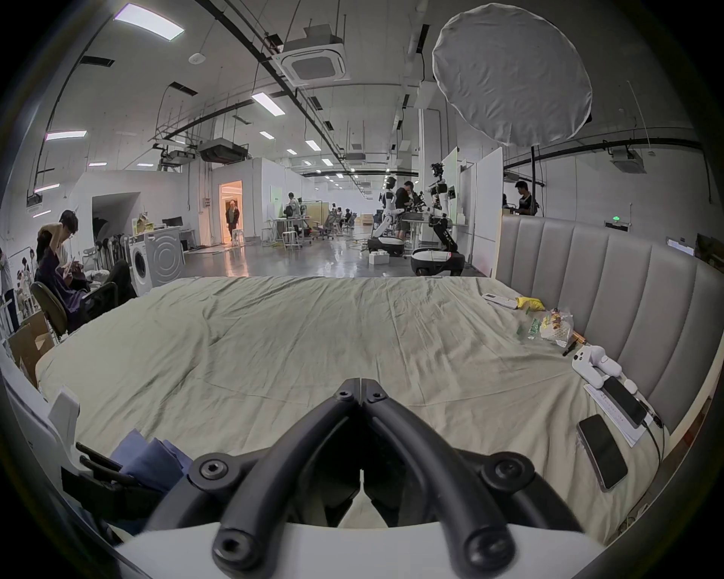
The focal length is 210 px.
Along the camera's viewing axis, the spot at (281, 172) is 658.8 cm out.
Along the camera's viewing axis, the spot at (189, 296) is 77.2 cm out.
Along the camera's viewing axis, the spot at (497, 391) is 32.9 cm out.
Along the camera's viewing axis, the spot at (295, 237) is 568.0 cm out.
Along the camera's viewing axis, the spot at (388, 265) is 348.1 cm out.
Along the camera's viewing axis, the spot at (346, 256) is 431.4 cm out.
